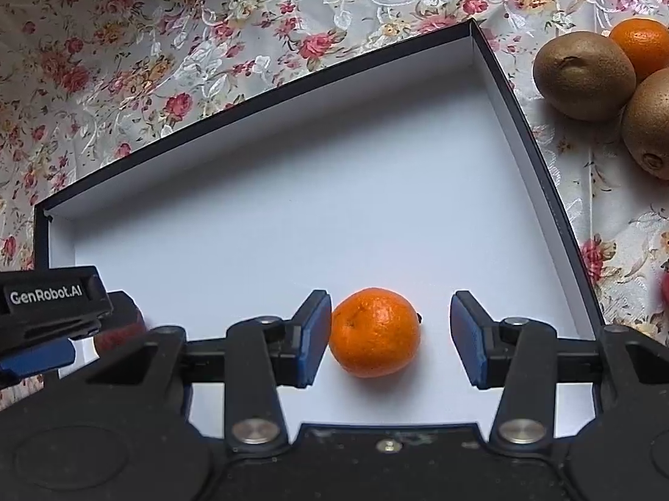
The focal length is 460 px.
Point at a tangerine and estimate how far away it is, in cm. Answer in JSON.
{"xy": [374, 333], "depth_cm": 18.9}
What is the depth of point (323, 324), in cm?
11.1
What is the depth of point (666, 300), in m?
0.19
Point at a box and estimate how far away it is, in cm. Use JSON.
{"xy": [526, 144], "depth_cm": 20.3}
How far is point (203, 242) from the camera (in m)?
0.25
